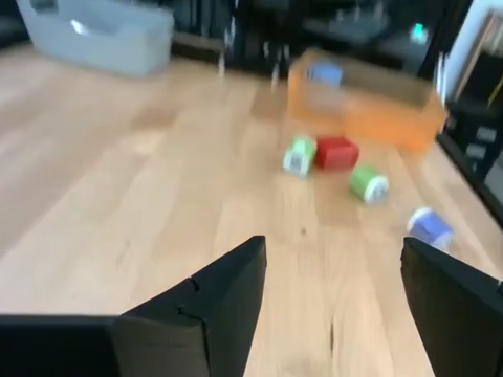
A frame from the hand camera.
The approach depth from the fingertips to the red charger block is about 321 mm.
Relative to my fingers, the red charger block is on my right.
